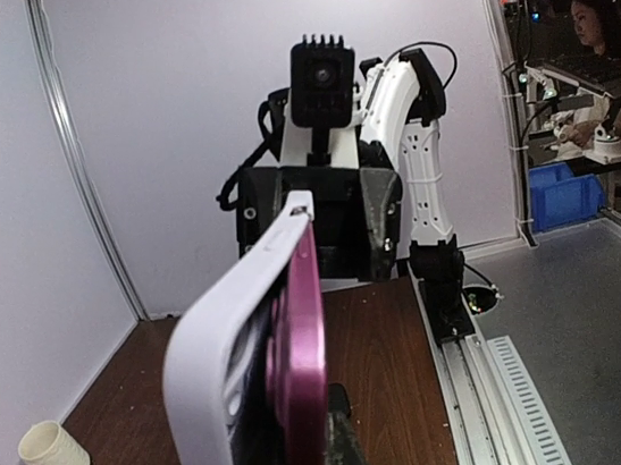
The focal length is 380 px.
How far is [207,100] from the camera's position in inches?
30.56

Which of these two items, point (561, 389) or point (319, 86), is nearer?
point (319, 86)

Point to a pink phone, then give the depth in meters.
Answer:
(305,368), 0.061 meters

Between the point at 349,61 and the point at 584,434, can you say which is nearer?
the point at 349,61

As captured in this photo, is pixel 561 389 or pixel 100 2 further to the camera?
pixel 100 2

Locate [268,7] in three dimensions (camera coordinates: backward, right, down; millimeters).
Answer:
(-692, -85, -464)

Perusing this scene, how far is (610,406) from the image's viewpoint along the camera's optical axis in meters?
0.348

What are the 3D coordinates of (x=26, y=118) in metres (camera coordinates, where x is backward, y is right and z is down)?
(-0.701, -0.667, -0.269)

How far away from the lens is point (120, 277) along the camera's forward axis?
3.095ft

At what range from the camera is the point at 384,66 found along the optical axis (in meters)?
0.486

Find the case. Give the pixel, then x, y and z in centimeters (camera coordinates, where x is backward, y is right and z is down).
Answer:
(212, 368), at (-6.0, -1.6, 2.3)

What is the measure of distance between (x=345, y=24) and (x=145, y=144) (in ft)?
1.717

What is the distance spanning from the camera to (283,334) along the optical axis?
2.78 inches

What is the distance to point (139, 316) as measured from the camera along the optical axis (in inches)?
38.63

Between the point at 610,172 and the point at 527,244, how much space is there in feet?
2.073

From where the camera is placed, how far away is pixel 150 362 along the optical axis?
0.743 metres

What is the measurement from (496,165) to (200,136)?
0.656 meters

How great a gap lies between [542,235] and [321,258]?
0.773 metres

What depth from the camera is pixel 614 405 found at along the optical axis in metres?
0.346
